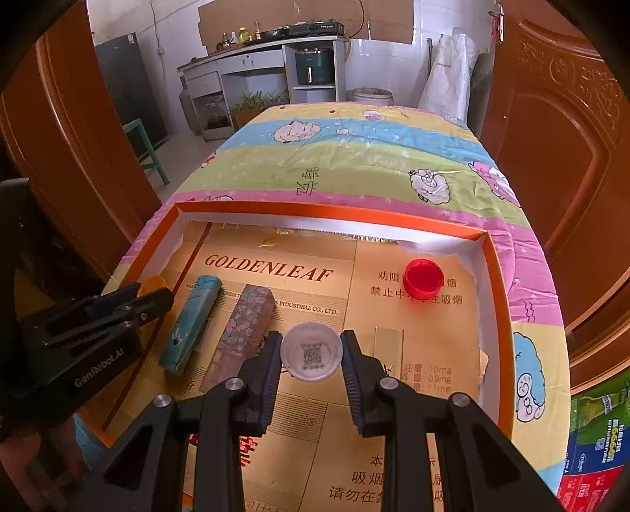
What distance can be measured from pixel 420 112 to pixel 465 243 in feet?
1.46

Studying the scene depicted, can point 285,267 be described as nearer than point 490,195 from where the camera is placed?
Yes

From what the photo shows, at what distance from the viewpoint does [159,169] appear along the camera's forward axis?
125.5cm

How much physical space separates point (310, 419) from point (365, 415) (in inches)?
2.80

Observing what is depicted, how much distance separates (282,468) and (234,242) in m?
0.19

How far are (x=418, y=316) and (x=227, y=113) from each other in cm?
204.7

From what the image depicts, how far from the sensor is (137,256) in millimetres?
178

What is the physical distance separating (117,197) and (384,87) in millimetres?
1960

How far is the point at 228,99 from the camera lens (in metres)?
1.39

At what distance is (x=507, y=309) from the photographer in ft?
0.39

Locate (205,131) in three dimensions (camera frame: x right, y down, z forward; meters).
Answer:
(-0.909, -1.212, 1.635)

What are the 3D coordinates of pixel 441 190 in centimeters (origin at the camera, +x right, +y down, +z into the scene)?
(15.0, -9.9, 24.2)

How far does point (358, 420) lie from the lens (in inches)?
2.78

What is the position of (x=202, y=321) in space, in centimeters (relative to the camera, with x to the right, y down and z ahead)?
(-8.2, 3.4, 16.3)

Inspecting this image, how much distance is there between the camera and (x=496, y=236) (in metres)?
0.20

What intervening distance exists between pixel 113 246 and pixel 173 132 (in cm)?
271.1

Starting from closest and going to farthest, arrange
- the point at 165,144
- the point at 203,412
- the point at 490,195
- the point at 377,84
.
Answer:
the point at 203,412 → the point at 490,195 → the point at 377,84 → the point at 165,144

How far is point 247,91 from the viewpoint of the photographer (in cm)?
148.3

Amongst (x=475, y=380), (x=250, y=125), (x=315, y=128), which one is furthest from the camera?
(x=250, y=125)

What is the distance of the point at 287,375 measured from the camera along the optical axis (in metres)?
0.14

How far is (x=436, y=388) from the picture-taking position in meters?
0.13

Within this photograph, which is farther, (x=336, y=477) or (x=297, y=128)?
(x=297, y=128)

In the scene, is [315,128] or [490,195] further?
[315,128]
